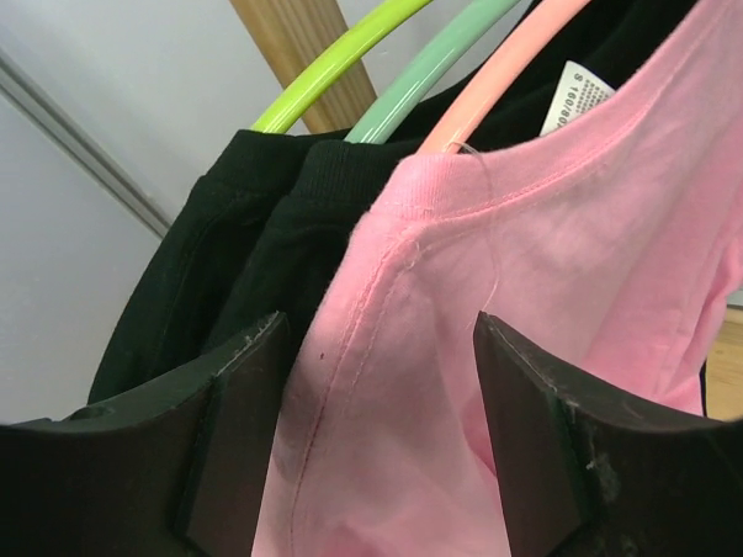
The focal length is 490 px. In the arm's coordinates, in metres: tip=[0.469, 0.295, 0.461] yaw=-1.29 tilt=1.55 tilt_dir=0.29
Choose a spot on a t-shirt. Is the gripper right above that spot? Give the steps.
T-shirt: at (606, 235)
Going straight down, the gripper lands at: (380, 324)
Gap right in the image ~ 0.083 m
Gap up in the image ~ 0.053 m
Image right, in the arm's axes = (cos(yaw), sin(yaw)) = (cos(-1.29), sin(-1.29)) = (0.277, -0.961)
Image up, in the arm's axes = (-sin(yaw), cos(yaw)) = (0.961, 0.277)
Move = gap right * image right + gap up * image up = 0.083 * (0.277, -0.961) + 0.053 * (0.961, 0.277) = (0.074, -0.065) m
Target = tip + move = (0.469, 0.295) + (0.074, -0.065) = (0.543, 0.230) m
Length of the move = sqrt(0.074**2 + (-0.065)**2) = 0.098 m
Lined up (within 0.02 m)? 0.098 >= 0.02, so no
